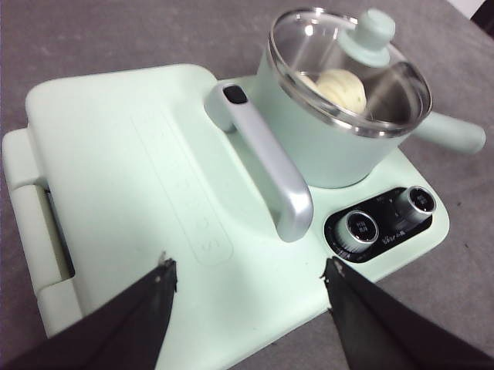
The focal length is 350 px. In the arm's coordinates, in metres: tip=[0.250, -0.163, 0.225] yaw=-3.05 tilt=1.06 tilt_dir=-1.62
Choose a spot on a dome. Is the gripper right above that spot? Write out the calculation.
Dome: at (315, 48)
Going straight down, the gripper lands at: (209, 353)
Offset right in the image ≈ 0.083 m
Offset up in the image ≈ 0.287 m
Image right, in the arm's axes = (cos(yaw), sin(yaw)) = (cos(-3.05), sin(-3.05)) = (-0.996, -0.091)
Image up, in the arm's axes = (-sin(yaw), cos(yaw)) = (0.091, -0.996)
Move = offset right × image right + offset up × image up = 0.083 × (-0.996, -0.091) + 0.287 × (0.091, -0.996) = (-0.057, -0.293) m
Target = tip + move = (0.250, -0.163) + (-0.057, -0.293) = (0.193, -0.456) m
Length of the move = √((-0.057)² + (-0.293)²) = 0.298 m
Lined up (within 0.02 m)? 0.298 ≥ 0.02, so no
